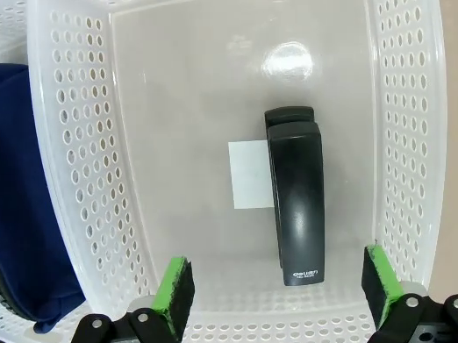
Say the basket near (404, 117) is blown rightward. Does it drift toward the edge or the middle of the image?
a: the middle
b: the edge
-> b
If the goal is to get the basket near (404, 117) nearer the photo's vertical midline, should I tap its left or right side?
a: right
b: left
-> a
